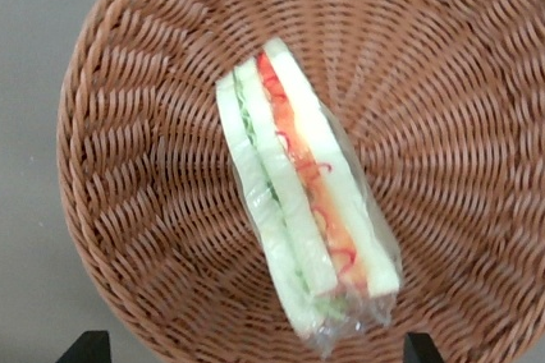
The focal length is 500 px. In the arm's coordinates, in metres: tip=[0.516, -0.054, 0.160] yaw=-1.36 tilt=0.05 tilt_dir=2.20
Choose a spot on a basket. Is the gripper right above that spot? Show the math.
Basket: pixel (485, 97)
Going straight down, the gripper lands at: (271, 293)
Gap right in the picture ≈ 0.116 m
Gap up in the picture ≈ 0.075 m
Picture right, in the arm's axes = (cos(yaw), sin(yaw)) = (cos(-1.36), sin(-1.36)) = (0.209, -0.978)
Picture up, in the arm's axes = (-sin(yaw), cos(yaw)) = (0.978, 0.209)
Move = gap right × picture right + gap up × picture up = 0.116 × (0.209, -0.978) + 0.075 × (0.978, 0.209) = (0.098, -0.098) m
New position = tip + move = (0.516, -0.054) + (0.098, -0.098) = (0.614, -0.152) m
Length of the move = √(0.098² + (-0.098)²) = 0.139 m
Lined up (within 0.02 m)? 0.139 ≥ 0.02, so no
